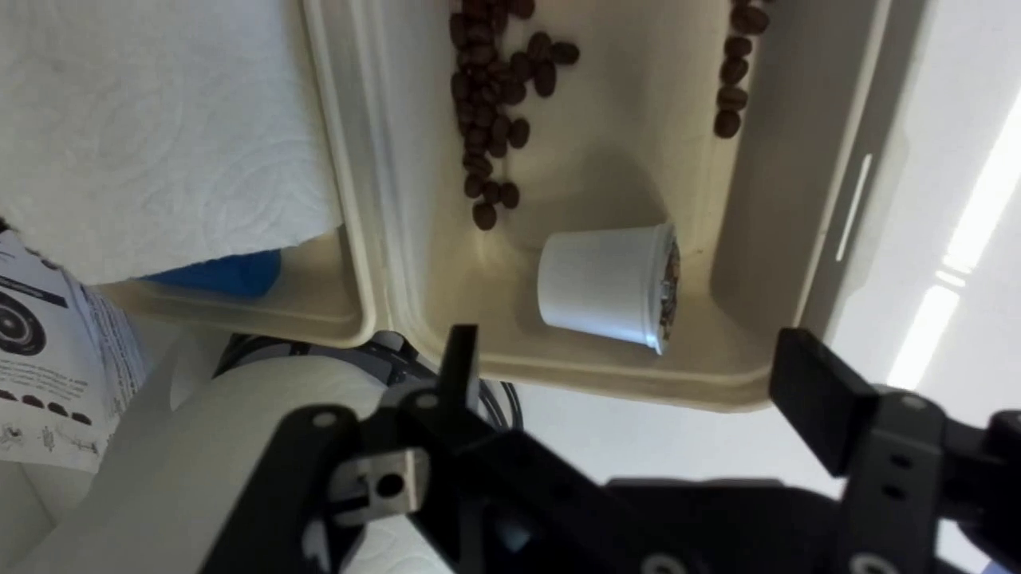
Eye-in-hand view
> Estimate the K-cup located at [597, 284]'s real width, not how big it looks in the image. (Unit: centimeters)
5.0 centimeters
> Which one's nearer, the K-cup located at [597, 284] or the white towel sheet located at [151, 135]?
the white towel sheet
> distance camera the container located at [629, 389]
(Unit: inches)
8.7 inches
